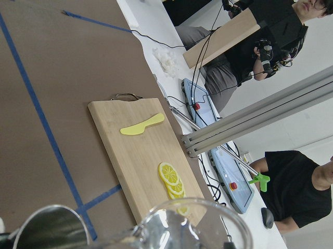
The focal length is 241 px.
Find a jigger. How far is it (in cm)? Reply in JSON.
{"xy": [49, 228], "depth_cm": 15.8}
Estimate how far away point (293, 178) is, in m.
1.550
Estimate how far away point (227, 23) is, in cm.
119.0
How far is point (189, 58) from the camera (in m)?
1.307
